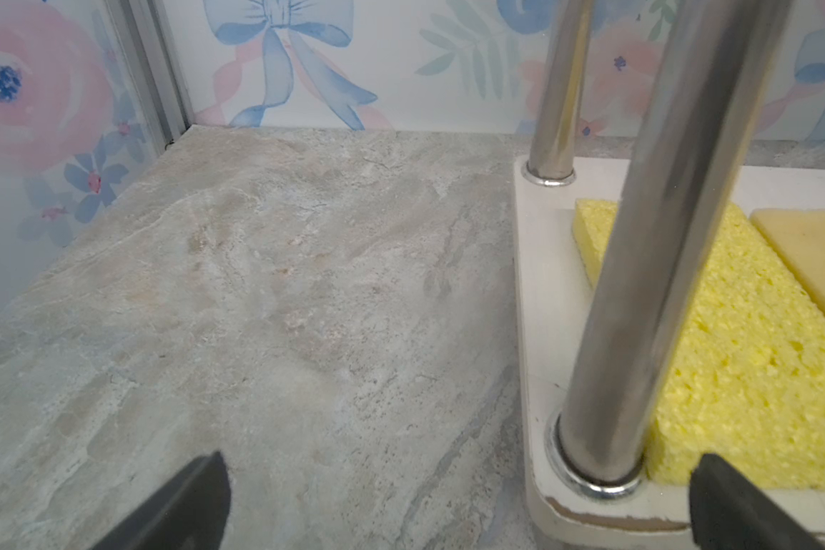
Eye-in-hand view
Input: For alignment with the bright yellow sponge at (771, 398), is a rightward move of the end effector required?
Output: yes
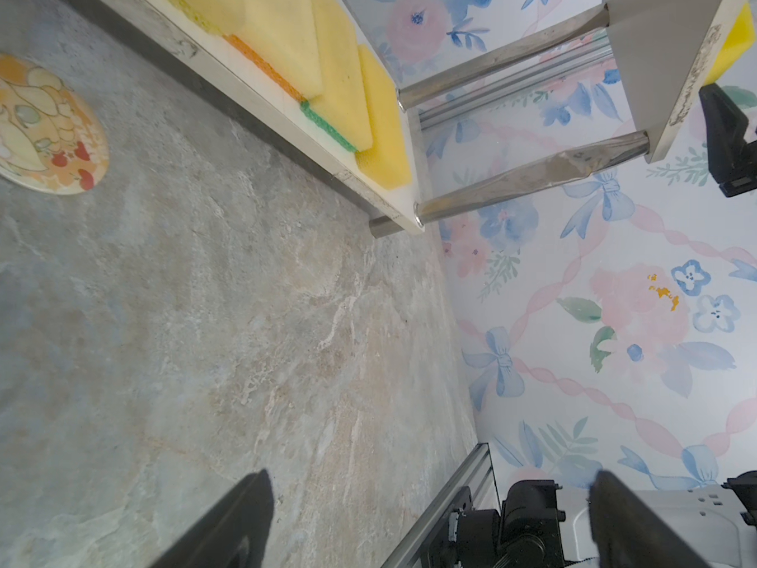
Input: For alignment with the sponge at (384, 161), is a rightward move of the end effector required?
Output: no
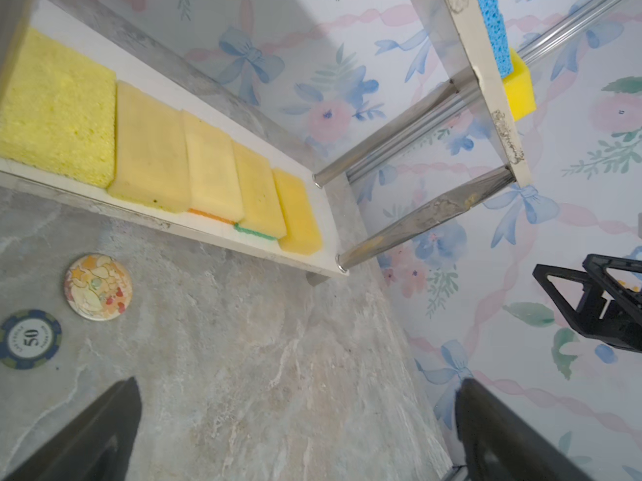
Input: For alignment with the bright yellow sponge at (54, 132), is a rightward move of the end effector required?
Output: no
